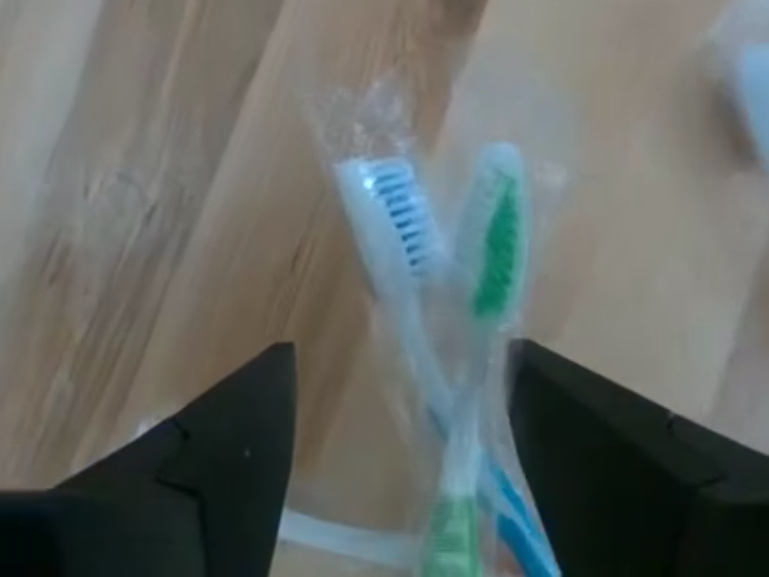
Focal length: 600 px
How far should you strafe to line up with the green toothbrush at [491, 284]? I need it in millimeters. Looks like 21 mm to the right.
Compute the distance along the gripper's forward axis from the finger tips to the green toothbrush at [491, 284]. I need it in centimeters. The green toothbrush at [491, 284] is 3 cm ahead.
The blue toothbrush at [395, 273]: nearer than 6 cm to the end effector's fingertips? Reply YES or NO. YES
